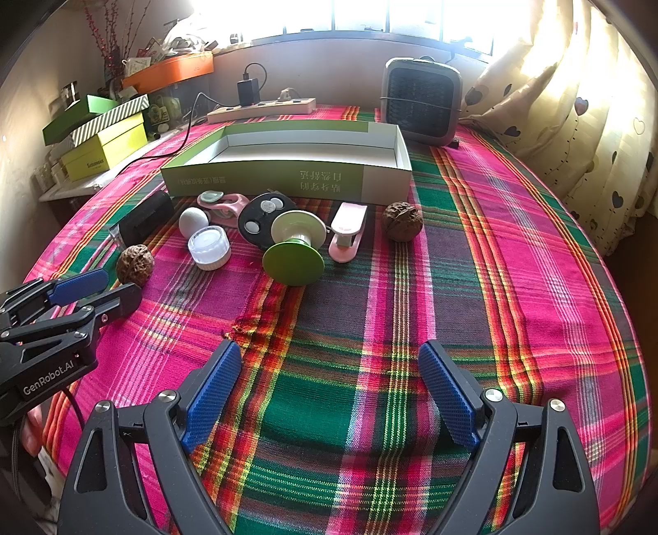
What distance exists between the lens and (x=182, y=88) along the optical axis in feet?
1.522

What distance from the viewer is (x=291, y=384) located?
4.27 inches

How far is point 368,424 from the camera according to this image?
0.312ft

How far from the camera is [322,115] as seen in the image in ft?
1.461

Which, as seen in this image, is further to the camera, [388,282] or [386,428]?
[388,282]

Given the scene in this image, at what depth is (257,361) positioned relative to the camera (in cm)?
11.6

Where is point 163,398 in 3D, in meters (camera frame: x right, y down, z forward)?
(-0.054, 0.041, 0.064)

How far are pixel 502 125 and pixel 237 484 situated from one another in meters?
0.708

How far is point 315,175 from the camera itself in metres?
0.189

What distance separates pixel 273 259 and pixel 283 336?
40mm

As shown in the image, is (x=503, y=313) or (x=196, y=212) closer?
(x=503, y=313)

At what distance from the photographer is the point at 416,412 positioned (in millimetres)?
97

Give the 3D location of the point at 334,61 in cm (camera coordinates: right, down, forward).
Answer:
(1.9, -55.2, 47.8)

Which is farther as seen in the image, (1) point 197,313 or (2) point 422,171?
(2) point 422,171

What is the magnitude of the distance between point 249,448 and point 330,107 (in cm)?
64.3

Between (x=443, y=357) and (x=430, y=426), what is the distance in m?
0.033

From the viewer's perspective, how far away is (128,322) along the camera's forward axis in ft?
0.418

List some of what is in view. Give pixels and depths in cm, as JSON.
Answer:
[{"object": "open green-and-white box", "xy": [288, 181], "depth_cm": 19.8}, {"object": "green spool", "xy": [293, 251], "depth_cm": 12.7}, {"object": "small grey heater", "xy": [420, 103], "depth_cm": 27.7}, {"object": "power strip", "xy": [263, 109], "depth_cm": 45.4}]
